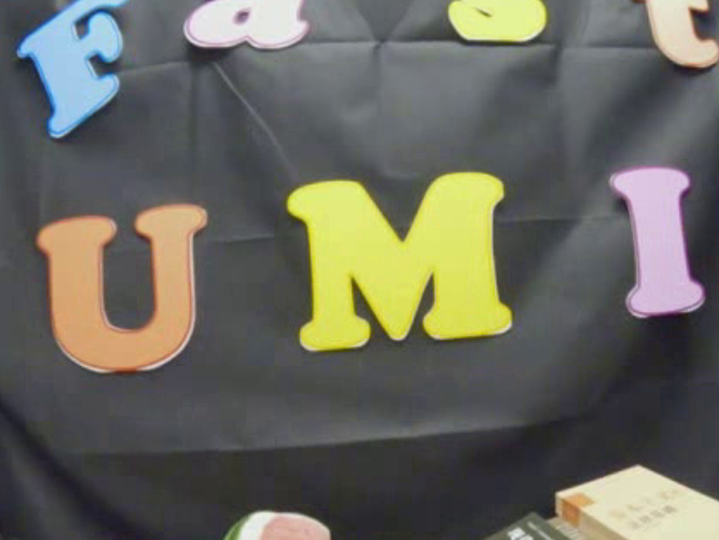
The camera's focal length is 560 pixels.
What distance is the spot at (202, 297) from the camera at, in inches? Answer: Estimated at 36.3 in.
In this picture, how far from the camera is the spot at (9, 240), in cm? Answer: It's 92.9 cm away.
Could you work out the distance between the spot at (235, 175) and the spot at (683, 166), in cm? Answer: Looks like 82.0 cm.
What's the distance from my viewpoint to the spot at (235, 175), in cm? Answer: 93.7 cm.
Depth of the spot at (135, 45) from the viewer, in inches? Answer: I'd say 37.5 in.
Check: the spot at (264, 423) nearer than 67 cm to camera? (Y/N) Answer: N
